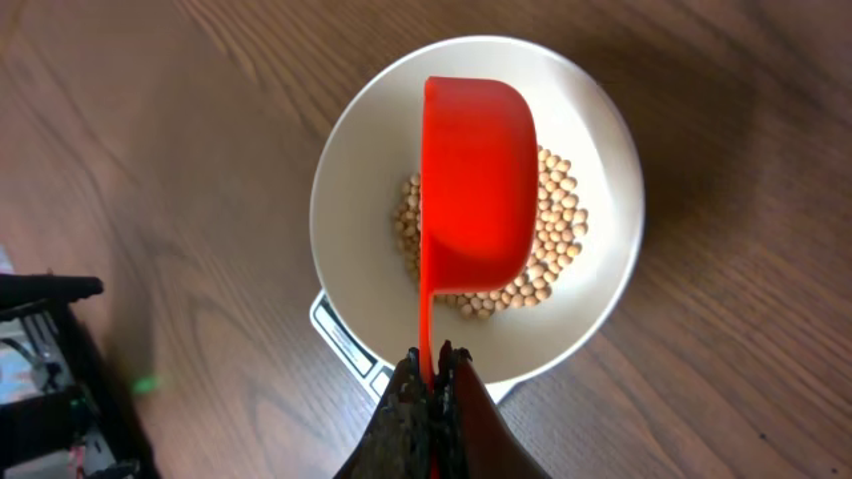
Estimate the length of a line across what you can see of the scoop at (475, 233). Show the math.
Physical span ≈ 2.5 cm
Opposite edges: (421, 233), (533, 235)
Apparent span = √((533 - 421)² + (235 - 233)²) = 112 px
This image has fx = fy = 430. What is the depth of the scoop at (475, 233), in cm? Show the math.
Depth = focal length · physical span / apparent span = 430 · 2.5 / 112 = 9.6 cm
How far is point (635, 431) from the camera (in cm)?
25.6
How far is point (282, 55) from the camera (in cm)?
39.0
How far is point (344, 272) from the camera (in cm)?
24.5
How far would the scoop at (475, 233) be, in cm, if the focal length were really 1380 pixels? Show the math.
Depth = focal length · physical span / apparent span = 1380 · 2.5 / 112 = 30.8 cm
